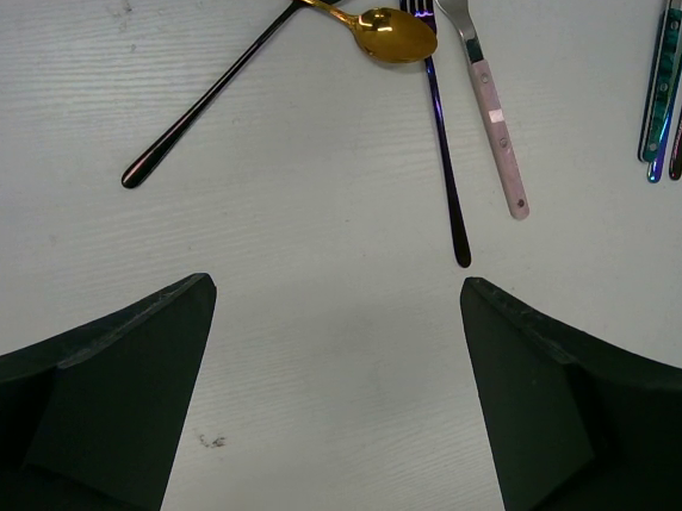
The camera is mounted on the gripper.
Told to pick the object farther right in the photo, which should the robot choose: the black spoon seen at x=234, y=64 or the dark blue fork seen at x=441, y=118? the dark blue fork
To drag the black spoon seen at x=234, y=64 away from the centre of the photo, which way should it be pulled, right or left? left
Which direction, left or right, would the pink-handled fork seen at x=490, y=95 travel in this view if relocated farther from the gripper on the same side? right
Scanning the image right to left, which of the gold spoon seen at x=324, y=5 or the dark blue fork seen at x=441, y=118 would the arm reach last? the gold spoon
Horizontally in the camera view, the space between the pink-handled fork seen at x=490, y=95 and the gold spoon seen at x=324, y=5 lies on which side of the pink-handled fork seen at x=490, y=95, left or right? left
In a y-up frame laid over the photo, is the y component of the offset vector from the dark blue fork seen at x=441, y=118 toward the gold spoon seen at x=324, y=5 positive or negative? positive
